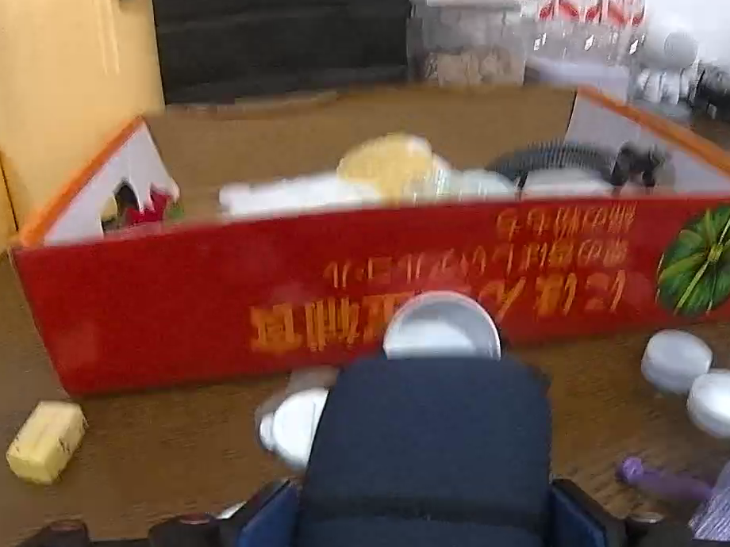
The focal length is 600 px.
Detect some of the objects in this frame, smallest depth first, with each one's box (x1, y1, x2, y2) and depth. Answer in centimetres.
1. yellow block: [6, 401, 86, 484]; 18.4 cm
2. purple plastic object: [617, 457, 713, 503]; 19.2 cm
3. small white round container: [259, 388, 328, 471]; 19.9 cm
4. small white round container: [383, 292, 501, 358]; 21.4 cm
5. small white round container: [641, 331, 713, 394]; 23.2 cm

